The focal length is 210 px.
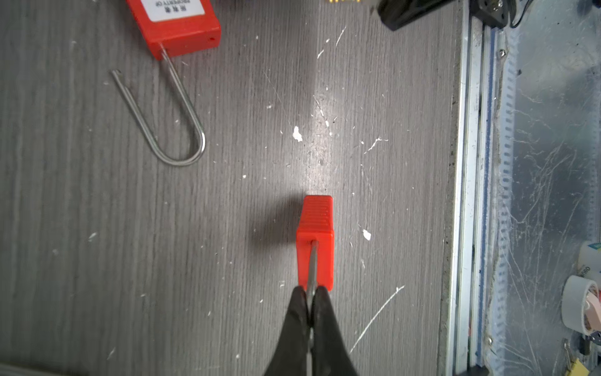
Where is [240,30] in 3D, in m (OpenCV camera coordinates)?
(-0.046, -0.095, 0.143)

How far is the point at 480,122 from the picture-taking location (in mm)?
271

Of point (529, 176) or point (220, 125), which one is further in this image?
point (529, 176)

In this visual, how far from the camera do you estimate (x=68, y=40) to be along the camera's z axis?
107mm

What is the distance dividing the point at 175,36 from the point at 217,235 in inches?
4.30

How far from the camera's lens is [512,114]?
0.299m

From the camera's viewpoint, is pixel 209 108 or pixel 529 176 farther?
pixel 529 176

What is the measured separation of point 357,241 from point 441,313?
155mm

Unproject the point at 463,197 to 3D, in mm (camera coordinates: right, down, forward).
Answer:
(190, 21, 258)

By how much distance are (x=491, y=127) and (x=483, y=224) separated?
0.391 ft

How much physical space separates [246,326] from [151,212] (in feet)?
0.312

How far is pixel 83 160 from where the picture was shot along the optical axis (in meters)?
0.110

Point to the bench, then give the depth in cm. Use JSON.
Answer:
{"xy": [162, 260], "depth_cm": 12.6}

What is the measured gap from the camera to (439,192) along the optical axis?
0.239 m

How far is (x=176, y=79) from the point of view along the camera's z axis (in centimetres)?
12.1

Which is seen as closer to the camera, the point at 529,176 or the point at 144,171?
the point at 144,171

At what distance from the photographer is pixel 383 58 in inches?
7.83

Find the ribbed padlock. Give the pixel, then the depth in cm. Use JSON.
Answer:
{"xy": [315, 240], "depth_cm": 11.2}

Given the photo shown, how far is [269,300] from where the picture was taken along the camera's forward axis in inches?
6.04
